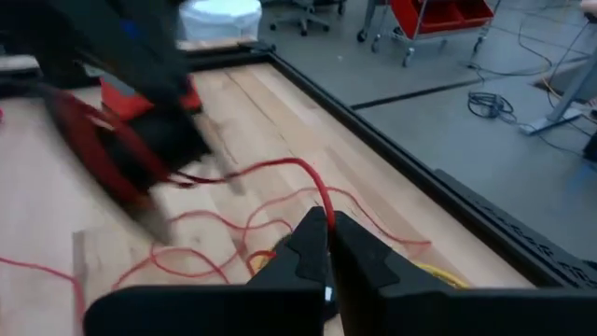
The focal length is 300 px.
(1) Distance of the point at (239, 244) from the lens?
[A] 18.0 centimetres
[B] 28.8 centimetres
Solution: B
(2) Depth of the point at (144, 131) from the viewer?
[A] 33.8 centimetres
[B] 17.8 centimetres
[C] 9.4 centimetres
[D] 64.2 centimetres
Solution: C
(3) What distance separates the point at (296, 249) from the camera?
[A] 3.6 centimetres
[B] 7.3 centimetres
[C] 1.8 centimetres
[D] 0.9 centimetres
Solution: B
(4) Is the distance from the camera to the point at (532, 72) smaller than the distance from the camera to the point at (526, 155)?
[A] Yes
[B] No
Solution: B
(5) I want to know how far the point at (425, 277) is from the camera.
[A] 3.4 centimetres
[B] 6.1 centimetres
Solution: B
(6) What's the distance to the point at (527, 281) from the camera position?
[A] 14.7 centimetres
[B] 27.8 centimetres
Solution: B
